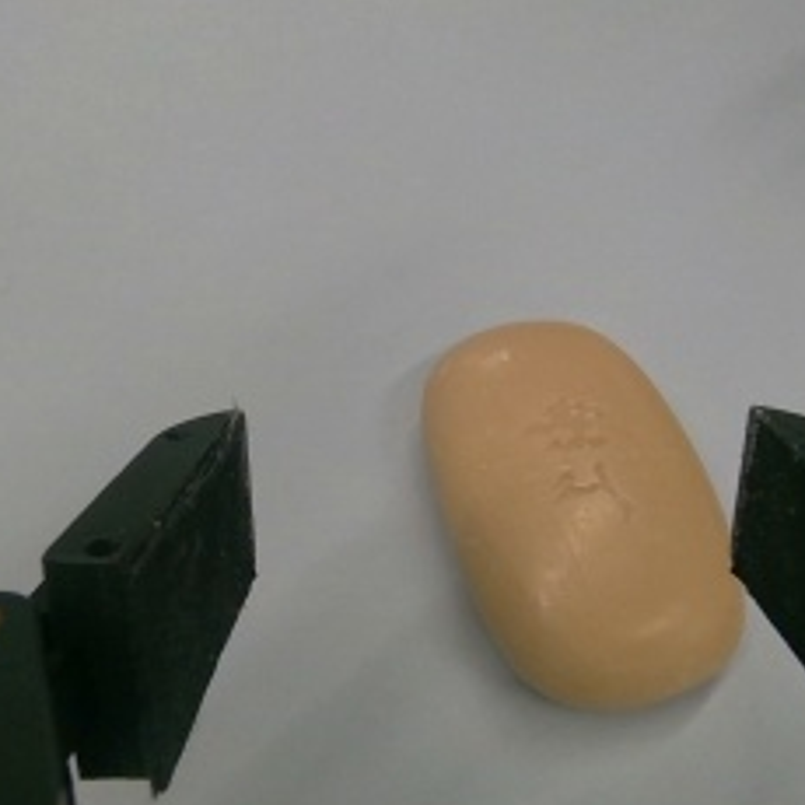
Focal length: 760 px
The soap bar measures 55 mm across.
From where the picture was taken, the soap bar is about 152 mm away.
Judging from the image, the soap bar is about 89 mm long.
